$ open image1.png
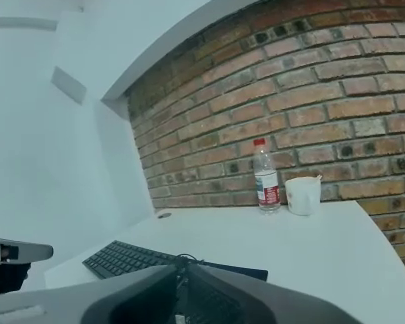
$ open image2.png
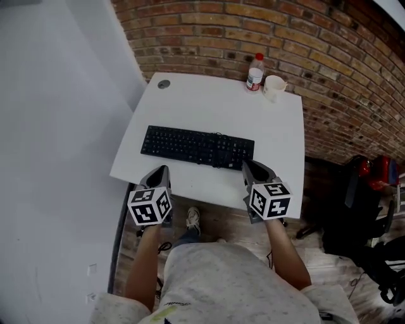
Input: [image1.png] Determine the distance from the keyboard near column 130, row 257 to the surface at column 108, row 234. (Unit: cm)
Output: Somewhere around 55 cm.
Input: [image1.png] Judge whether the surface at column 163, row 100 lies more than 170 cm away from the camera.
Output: no
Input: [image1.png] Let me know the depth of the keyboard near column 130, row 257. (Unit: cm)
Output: That's 29 cm.
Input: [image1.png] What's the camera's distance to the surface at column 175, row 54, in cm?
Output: Looks like 62 cm.
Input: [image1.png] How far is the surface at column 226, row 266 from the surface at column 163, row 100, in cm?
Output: roughly 69 cm
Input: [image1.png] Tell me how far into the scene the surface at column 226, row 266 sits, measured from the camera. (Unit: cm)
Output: I'd say 21 cm.
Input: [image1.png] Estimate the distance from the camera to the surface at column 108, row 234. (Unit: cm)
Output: Depth: 67 cm.
